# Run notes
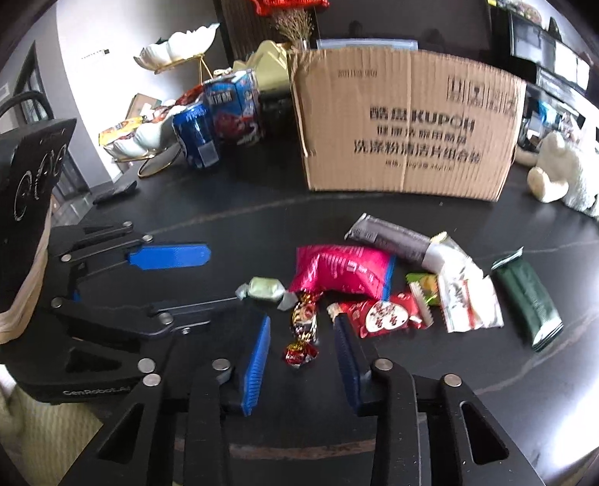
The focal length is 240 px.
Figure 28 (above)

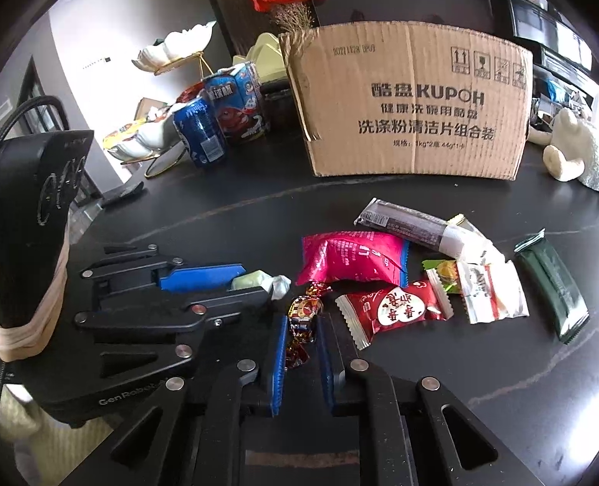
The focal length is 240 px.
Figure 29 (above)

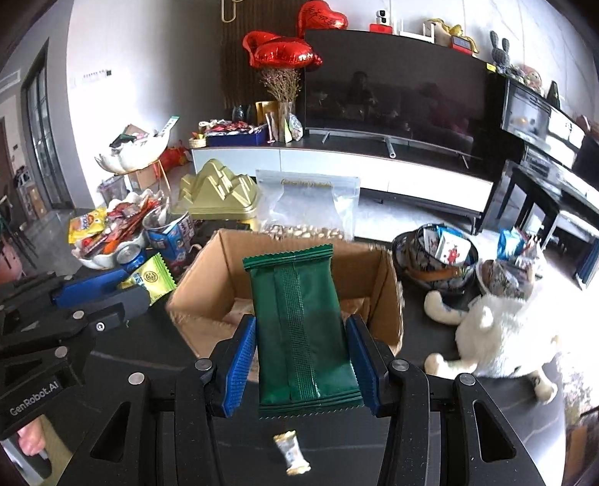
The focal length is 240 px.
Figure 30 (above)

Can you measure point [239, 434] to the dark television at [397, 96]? 1645 millimeters.
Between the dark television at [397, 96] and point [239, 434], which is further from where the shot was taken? The dark television at [397, 96].
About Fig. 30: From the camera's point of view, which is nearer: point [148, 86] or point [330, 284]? Point [330, 284].
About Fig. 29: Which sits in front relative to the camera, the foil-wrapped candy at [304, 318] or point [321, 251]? The foil-wrapped candy at [304, 318].
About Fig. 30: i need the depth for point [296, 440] 217 millimeters.
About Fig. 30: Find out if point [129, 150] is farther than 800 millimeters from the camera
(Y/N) N.
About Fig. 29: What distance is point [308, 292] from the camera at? 139 millimeters.
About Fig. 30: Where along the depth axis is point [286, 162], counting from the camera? 1339 millimeters.
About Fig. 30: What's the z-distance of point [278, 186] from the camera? 449 millimeters.
